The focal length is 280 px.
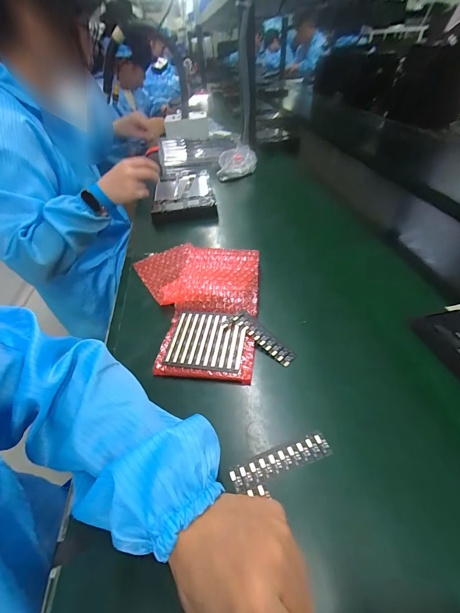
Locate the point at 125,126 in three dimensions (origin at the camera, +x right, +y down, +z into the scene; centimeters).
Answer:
(-29.4, -50.5, 77.2)

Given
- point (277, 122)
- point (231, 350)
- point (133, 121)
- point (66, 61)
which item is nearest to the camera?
point (231, 350)

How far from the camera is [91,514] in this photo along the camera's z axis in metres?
0.225

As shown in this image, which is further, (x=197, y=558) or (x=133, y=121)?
(x=133, y=121)

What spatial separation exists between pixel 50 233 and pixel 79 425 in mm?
408

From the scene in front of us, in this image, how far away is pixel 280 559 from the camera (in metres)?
0.167

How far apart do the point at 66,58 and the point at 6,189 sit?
25.7 centimetres

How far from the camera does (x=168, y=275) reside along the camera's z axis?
0.492 m

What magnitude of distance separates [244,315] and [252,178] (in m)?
0.588

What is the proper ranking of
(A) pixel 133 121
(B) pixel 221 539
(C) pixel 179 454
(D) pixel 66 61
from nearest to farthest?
(B) pixel 221 539 < (C) pixel 179 454 < (D) pixel 66 61 < (A) pixel 133 121

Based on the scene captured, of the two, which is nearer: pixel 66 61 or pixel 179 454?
pixel 179 454

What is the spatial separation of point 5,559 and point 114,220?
701 mm

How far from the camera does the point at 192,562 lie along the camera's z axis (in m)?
0.173

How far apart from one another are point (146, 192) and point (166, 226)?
105mm

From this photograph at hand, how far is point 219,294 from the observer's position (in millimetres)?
410

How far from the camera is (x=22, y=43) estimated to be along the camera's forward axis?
1.610 ft

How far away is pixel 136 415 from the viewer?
0.817ft

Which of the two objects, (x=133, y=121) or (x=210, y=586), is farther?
(x=133, y=121)

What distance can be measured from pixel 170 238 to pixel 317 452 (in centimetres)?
56.9

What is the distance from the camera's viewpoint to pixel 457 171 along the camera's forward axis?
916 mm

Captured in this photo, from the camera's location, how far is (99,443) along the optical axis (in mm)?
235

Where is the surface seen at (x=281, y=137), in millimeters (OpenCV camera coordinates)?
(195, -645, 1052)

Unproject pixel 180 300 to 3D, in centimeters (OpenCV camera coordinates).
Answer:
(-7.3, -0.9, 41.1)
